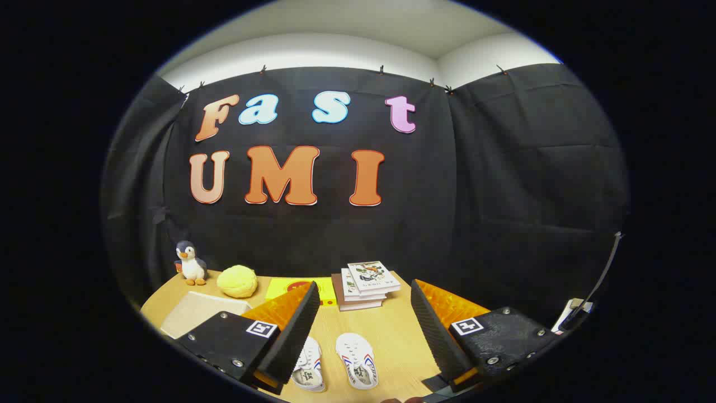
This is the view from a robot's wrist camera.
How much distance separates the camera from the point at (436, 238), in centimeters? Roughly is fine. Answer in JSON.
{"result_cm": 105}
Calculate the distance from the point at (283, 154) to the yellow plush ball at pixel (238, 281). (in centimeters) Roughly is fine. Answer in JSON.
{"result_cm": 70}
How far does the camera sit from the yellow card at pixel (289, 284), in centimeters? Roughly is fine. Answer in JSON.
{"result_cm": 64}
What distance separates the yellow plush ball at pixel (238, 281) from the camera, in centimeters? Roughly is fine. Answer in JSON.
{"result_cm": 51}
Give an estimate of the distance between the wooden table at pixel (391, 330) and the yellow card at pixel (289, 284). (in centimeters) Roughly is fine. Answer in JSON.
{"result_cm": 44}
